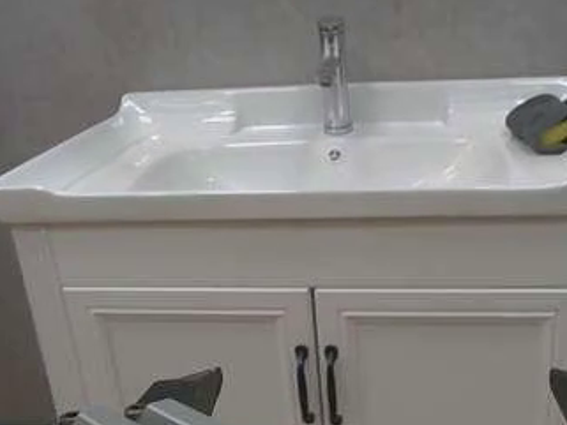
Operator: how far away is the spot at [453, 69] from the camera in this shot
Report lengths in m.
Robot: 1.175
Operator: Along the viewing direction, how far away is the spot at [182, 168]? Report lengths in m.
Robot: 1.124
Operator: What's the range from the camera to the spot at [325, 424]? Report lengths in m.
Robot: 0.920
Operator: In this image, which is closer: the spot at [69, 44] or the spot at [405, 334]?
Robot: spot at [405, 334]
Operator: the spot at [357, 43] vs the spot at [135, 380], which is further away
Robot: spot at [357, 43]
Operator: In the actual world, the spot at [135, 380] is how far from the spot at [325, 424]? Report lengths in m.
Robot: 0.265
